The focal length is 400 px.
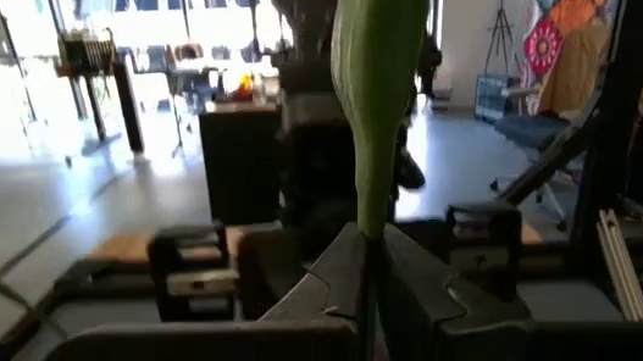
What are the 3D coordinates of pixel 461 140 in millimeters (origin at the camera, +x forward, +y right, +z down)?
(3855, 1389, -392)

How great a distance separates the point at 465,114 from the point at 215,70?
282.2 cm

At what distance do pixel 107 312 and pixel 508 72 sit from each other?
14.324 feet

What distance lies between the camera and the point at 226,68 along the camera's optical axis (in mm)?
3804

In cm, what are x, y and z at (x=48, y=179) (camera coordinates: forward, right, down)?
(328.1, -223.4, -0.5)

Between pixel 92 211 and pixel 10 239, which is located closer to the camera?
pixel 10 239

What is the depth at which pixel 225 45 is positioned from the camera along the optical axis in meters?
3.79

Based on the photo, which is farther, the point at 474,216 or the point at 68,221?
the point at 68,221

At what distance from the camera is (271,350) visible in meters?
0.04

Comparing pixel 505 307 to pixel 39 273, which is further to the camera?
pixel 39 273

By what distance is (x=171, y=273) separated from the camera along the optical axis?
19.2 centimetres

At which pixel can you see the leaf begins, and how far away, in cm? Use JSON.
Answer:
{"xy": [370, 226], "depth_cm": 9.6}

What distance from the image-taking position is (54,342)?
479mm

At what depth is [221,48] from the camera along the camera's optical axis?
3.80m

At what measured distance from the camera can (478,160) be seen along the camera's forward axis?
3346mm

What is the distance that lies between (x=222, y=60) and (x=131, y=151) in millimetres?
1250

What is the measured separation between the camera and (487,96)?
13.955 feet

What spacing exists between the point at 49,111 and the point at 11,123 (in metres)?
0.37
